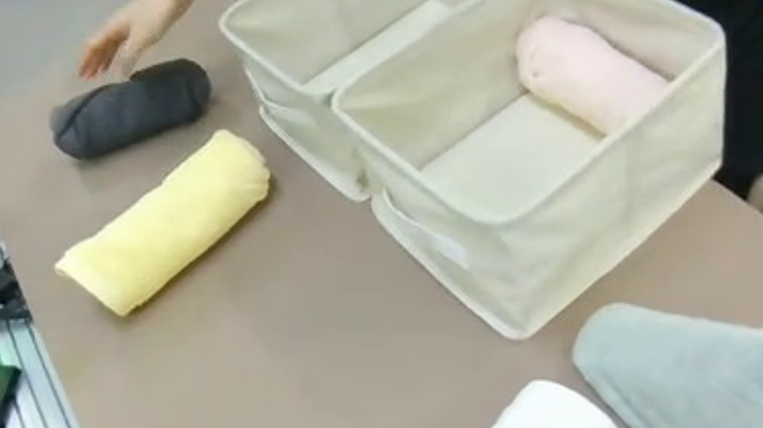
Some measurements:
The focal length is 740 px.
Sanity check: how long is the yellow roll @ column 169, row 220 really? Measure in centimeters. ~21.7 cm
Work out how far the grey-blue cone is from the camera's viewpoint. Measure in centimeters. ~37.3 cm
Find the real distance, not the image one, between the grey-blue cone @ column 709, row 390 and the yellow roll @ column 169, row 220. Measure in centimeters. ~50.8 cm
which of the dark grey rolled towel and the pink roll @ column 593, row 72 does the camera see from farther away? the dark grey rolled towel
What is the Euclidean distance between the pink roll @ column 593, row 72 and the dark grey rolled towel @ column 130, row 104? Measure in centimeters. ~53.3 cm
